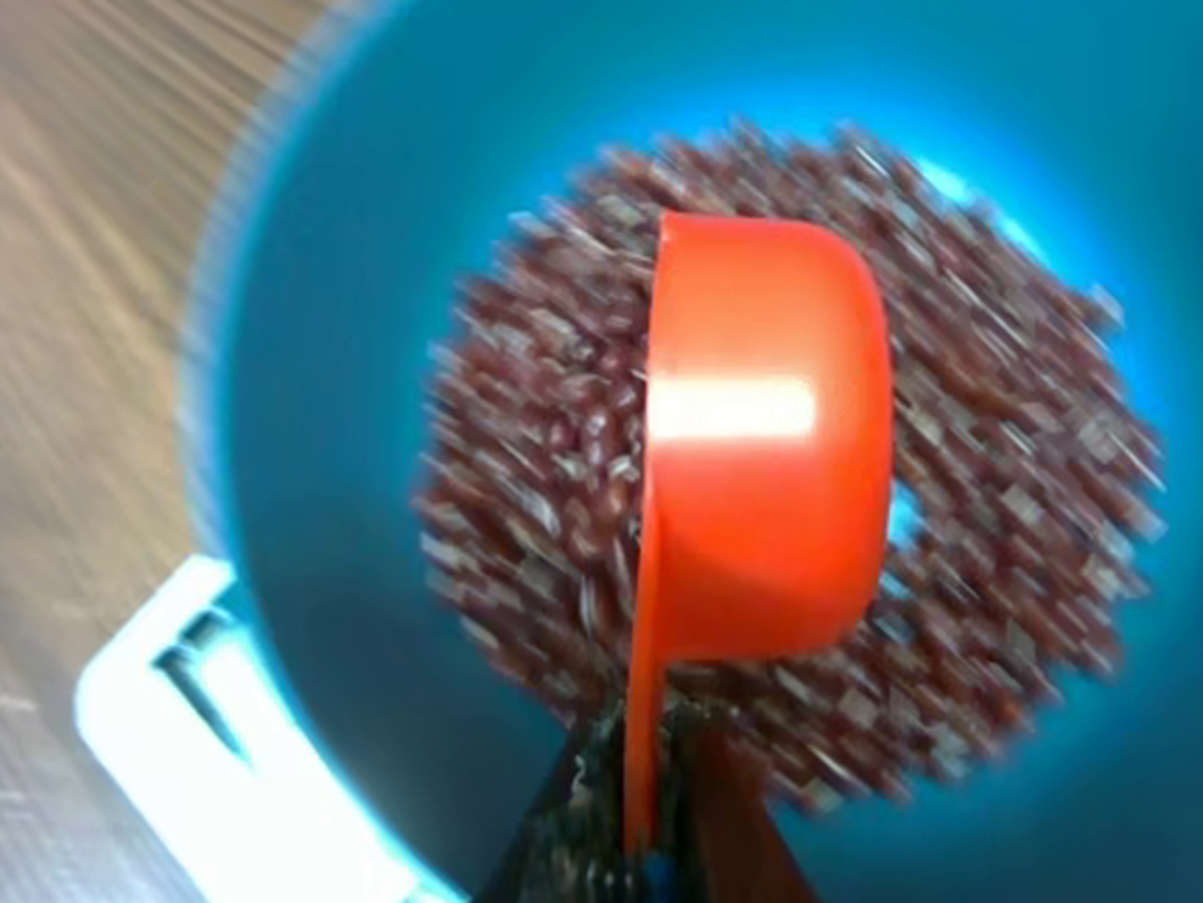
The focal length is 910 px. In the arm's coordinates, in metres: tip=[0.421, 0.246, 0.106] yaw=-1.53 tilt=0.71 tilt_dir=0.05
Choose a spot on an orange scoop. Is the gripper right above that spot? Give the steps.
Orange scoop: pixel (767, 350)
Where the gripper would land: (676, 720)
Gap right in the image: about 0.012 m
Gap up in the image: about 0.045 m
Image right, in the arm's axes = (cos(yaw), sin(yaw)) = (cos(-1.53), sin(-1.53)) = (0.041, -0.999)
Image up, in the arm's axes = (-sin(yaw), cos(yaw)) = (0.999, 0.041)
Move = gap right * image right + gap up * image up = 0.012 * (0.041, -0.999) + 0.045 * (0.999, 0.041) = (0.045, -0.010) m
Goal = tip + move = (0.421, 0.246) + (0.045, -0.010) = (0.466, 0.236) m
Distance to move = sqrt(0.045^2 + (-0.010)^2) = 0.046 m
Lined up (within 0.02 m)? 0.046 >= 0.02, so no
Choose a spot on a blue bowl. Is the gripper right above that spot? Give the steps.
Blue bowl: pixel (1114, 76)
Where the gripper would land: (676, 720)
Gap right in the image: about 0.075 m
Gap up in the image: about 0.107 m
Image right, in the arm's axes = (cos(yaw), sin(yaw)) = (cos(-1.53), sin(-1.53)) = (0.041, -0.999)
Image up, in the arm's axes = (-sin(yaw), cos(yaw)) = (0.999, 0.041)
Move = gap right * image right + gap up * image up = 0.075 * (0.041, -0.999) + 0.107 * (0.999, 0.041) = (0.110, -0.071) m
Goal = tip + move = (0.421, 0.246) + (0.110, -0.071) = (0.531, 0.175) m
Distance to move = sqrt(0.110^2 + (-0.071)^2) = 0.131 m
Lined up (within 0.02 m)? 0.131 >= 0.02, so no
